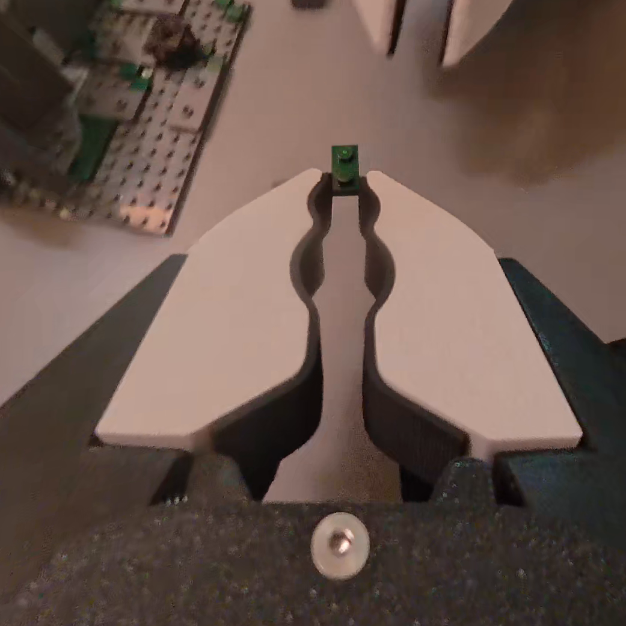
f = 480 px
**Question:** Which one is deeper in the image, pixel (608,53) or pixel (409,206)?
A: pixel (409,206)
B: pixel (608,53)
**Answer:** B

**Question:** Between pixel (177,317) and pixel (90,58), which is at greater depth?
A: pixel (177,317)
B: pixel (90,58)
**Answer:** B

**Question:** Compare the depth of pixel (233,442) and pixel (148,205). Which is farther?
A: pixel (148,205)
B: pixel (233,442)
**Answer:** A

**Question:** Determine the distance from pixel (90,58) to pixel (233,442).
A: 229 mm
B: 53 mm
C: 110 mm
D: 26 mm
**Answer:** A

